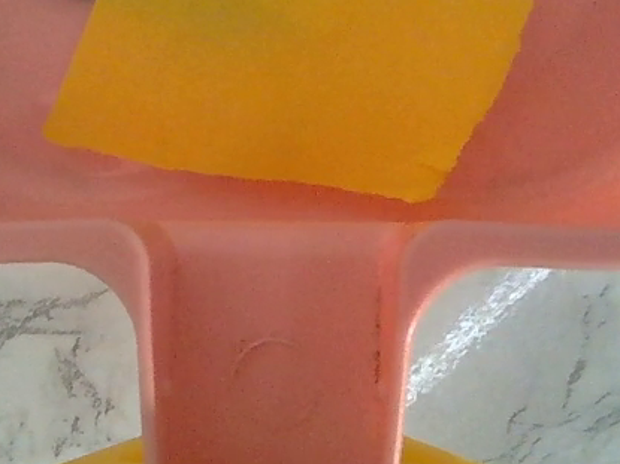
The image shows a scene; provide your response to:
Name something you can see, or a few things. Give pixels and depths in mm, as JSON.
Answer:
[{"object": "orange scrap", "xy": [304, 55], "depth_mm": 86}, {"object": "pink dustpan", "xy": [275, 370], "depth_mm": 57}]

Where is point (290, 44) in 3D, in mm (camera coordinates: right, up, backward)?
(-3, 27, -86)

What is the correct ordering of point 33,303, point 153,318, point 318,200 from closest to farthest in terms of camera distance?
point 153,318
point 318,200
point 33,303

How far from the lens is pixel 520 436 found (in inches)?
5.19

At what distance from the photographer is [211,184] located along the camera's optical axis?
0.087 m

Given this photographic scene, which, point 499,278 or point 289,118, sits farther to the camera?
point 499,278

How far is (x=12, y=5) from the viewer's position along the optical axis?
8.9 centimetres

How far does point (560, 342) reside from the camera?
126 mm

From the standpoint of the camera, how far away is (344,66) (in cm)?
8.6

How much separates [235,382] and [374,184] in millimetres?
42

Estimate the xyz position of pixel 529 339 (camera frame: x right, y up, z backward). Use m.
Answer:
(0.047, -0.023, -0.126)

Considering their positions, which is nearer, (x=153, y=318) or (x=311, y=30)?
(x=153, y=318)

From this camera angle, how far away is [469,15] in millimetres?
86

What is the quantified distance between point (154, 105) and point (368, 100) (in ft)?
0.103

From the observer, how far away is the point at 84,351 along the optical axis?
0.124 metres

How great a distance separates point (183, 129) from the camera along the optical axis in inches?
3.43

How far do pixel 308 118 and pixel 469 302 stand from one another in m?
0.058

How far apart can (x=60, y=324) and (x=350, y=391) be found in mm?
88
